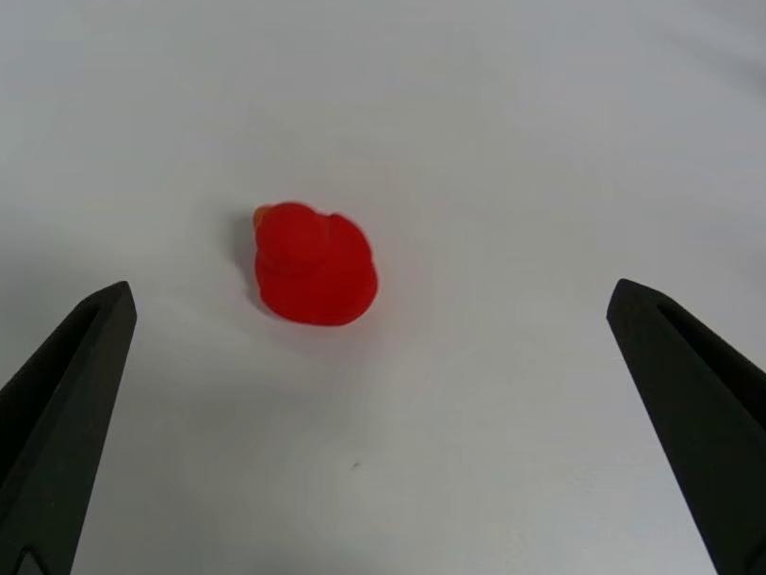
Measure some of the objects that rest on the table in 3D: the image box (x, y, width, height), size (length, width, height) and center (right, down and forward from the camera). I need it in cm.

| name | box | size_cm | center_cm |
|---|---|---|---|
| red rubber duck | [253, 203, 125, 123] | [4.3, 3.8, 4.4] | [-2.5, -0.5, 23.0] |

